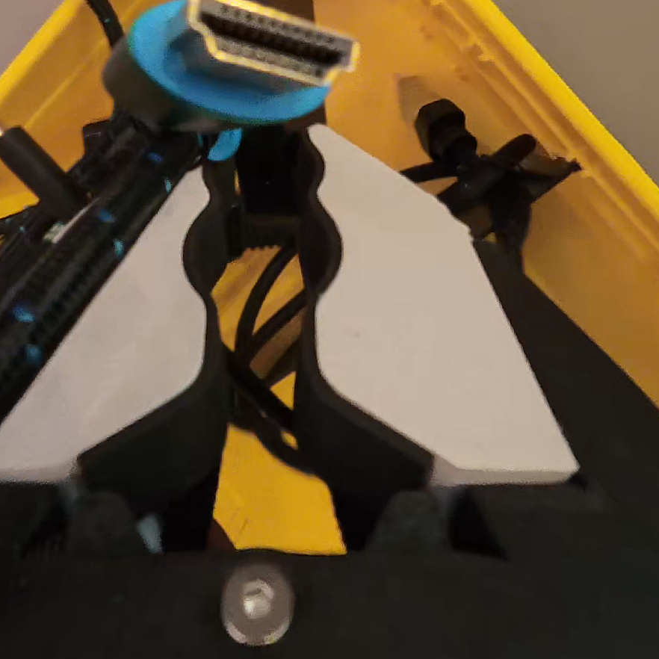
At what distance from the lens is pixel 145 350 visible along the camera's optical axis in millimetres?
76

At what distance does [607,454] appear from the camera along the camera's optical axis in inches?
2.86

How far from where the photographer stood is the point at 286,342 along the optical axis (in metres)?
0.302

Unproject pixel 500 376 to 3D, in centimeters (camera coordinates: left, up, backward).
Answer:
(-2.0, -0.4, -7.8)

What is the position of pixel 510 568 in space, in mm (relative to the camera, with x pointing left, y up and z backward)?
(-15, -19, -60)

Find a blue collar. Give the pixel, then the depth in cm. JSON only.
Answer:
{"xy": [233, 96], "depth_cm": 8.4}

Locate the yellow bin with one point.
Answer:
[554,205]

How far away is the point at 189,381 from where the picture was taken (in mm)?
74

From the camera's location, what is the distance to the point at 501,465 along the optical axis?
7.1 cm

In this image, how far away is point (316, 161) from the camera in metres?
0.110

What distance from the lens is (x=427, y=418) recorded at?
2.90 inches

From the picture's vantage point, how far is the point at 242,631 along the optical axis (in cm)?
6.1
